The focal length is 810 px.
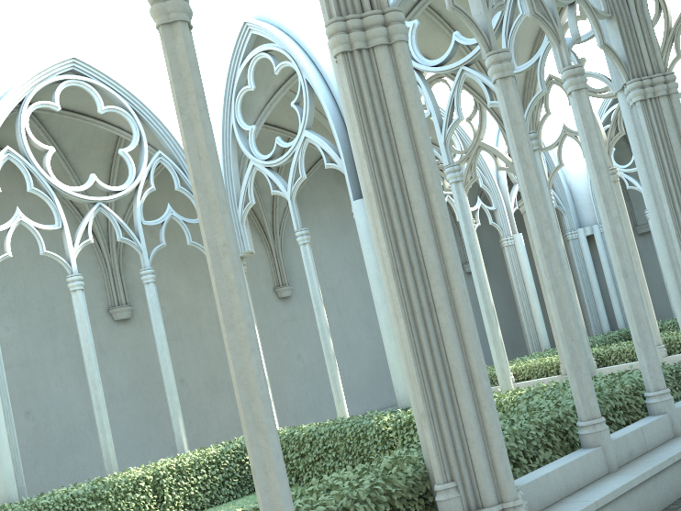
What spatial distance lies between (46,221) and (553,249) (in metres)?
13.4

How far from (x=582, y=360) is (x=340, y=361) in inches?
613

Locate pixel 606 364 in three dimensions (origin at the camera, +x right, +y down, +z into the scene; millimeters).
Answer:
(5069, 2083, 15232)

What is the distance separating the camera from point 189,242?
1472cm

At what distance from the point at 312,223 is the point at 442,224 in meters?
17.1

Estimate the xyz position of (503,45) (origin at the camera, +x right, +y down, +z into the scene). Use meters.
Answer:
(2.09, -2.70, 10.39)

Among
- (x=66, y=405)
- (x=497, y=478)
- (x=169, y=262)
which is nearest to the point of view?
(x=497, y=478)

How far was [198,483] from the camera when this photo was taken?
1242 cm

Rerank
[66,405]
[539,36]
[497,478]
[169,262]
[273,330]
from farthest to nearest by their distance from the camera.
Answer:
[273,330] → [169,262] → [66,405] → [539,36] → [497,478]

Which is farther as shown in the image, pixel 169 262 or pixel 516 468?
pixel 169 262

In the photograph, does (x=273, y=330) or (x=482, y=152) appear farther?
(x=482, y=152)

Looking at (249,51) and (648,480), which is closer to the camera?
(648,480)

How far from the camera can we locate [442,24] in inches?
588

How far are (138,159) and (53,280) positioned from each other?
316 centimetres

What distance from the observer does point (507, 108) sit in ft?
23.0

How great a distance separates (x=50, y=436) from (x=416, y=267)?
1306 cm

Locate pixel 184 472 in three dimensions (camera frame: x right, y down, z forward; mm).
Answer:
(-2336, 3243, 12288)

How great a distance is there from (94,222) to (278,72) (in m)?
6.38

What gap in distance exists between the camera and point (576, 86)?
312 inches

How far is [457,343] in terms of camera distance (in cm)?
544

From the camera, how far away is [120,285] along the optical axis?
18.0 meters

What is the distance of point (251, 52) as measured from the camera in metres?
14.1

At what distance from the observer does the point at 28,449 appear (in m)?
16.1
